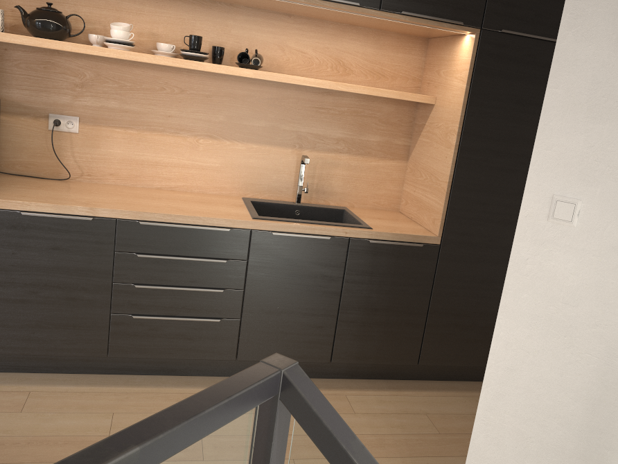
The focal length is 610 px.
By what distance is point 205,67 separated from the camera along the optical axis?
3.07 meters

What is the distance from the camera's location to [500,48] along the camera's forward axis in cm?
301

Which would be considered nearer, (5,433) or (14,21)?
(5,433)

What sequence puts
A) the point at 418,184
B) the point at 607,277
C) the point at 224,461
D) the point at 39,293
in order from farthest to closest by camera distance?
the point at 418,184 → the point at 39,293 → the point at 607,277 → the point at 224,461

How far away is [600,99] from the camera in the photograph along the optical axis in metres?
1.66

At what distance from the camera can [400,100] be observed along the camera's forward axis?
3.58m

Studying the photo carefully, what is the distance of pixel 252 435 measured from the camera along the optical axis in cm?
114

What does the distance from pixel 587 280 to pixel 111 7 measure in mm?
2623

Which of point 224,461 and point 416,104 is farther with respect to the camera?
point 416,104

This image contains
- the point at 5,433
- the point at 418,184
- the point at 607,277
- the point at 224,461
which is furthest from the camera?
the point at 418,184

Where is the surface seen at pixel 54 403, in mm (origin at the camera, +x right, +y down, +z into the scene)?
(-1129, 759, 2759)

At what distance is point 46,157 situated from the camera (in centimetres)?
327

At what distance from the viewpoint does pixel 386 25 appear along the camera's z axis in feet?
10.5

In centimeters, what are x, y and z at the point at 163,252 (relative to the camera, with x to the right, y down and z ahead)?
(-68, 9, 292)

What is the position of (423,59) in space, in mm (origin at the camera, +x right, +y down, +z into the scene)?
(666, -997, 3549)

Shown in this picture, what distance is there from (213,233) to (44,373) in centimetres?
106

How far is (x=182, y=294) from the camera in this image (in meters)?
2.99

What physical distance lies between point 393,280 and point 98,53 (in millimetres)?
1836

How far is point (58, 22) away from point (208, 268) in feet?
4.42

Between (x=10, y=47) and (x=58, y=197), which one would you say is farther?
(x=10, y=47)

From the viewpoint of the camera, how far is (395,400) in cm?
319

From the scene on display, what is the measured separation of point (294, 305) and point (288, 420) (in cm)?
193

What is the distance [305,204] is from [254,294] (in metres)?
0.71
